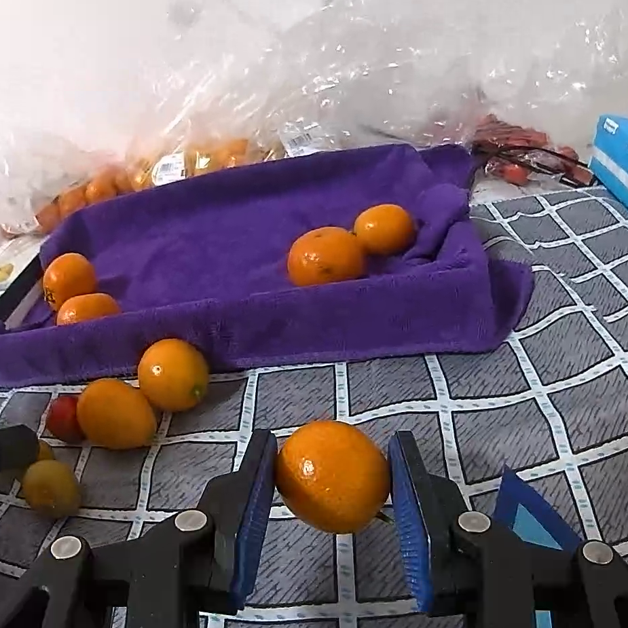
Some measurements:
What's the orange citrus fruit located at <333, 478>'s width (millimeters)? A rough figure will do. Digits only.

31

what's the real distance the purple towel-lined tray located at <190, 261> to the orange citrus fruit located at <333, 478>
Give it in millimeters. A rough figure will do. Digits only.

234

